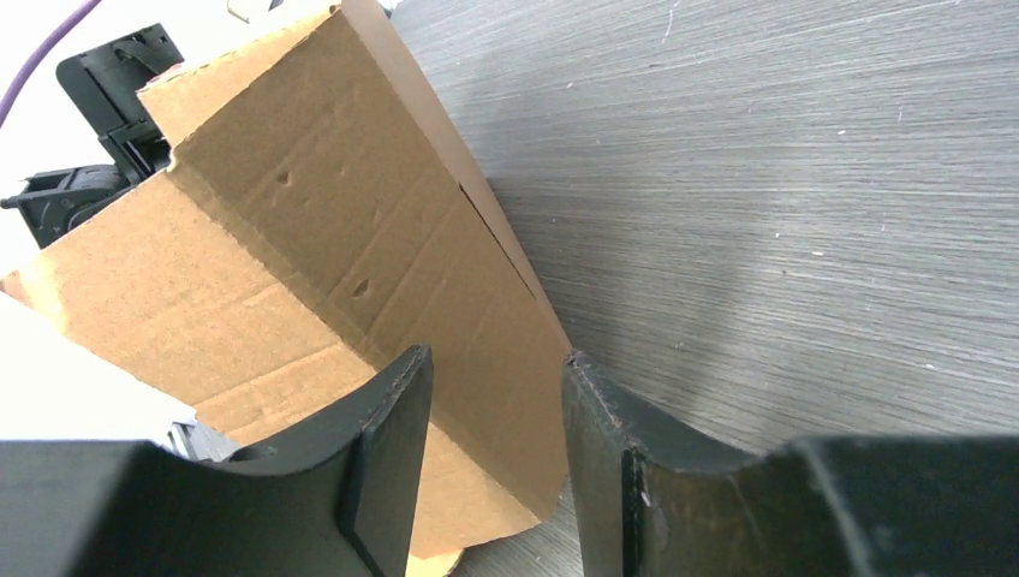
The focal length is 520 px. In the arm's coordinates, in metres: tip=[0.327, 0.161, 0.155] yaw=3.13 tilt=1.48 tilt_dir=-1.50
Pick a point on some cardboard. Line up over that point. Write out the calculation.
Cardboard: pixel (313, 251)
Spot straight below the gripper: (697, 459)
Error right in the picture ≈ -0.018 m
Error up in the picture ≈ 0.018 m
Picture right, in the arm's axes = (cos(yaw), sin(yaw)) = (cos(3.13), sin(3.13)) = (-1.000, 0.012)
Picture up, in the arm's axes = (-sin(yaw), cos(yaw)) = (-0.012, -1.000)
Move = error right * picture right + error up * picture up = -0.018 * (-1.000, 0.012) + 0.018 * (-0.012, -1.000) = (0.018, -0.018) m
New position = tip + move = (0.327, 0.161) + (0.018, -0.018) = (0.345, 0.143) m
Distance to move = sqrt(0.018^2 + (-0.018)^2) = 0.025 m
Lined up before the move (within 0.02 m)? 0.025 >= 0.02, so no
